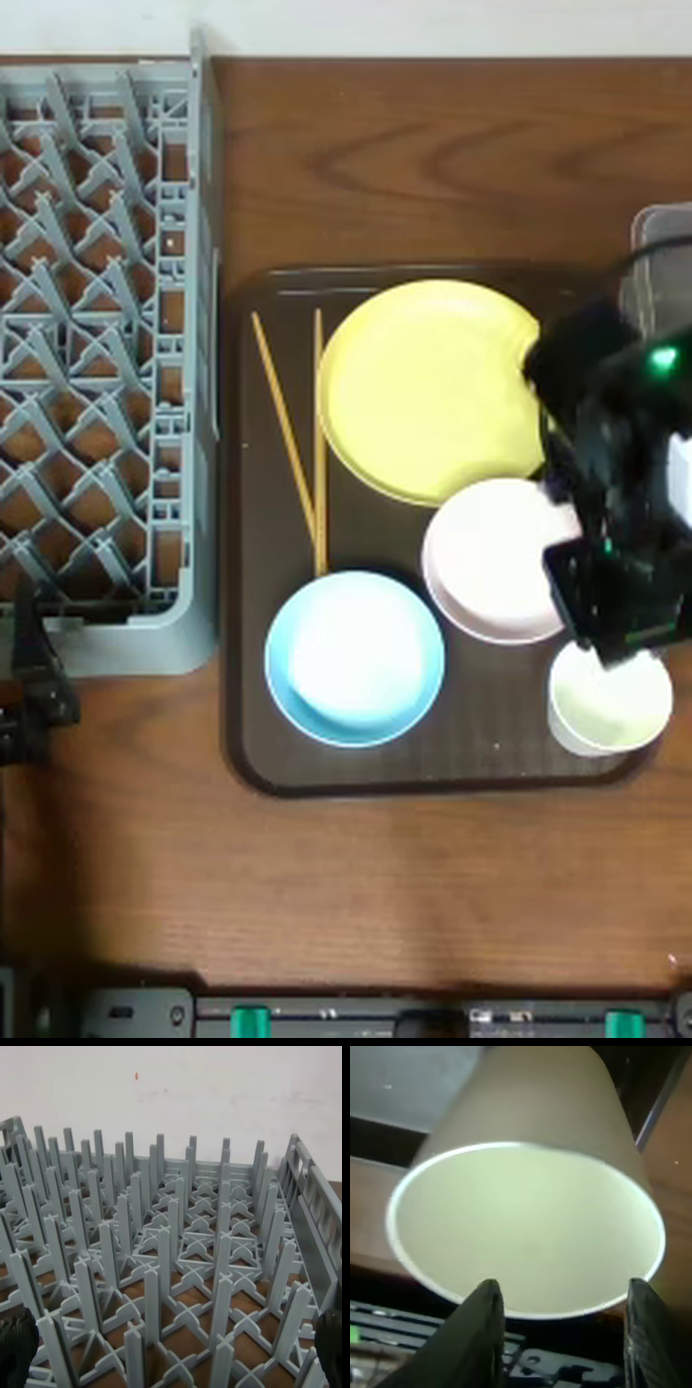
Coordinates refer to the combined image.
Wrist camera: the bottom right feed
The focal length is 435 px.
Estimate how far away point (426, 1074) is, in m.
0.184
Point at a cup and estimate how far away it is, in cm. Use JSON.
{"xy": [529, 1208], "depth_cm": 17.2}
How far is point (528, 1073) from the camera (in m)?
0.134
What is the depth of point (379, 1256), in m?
0.274
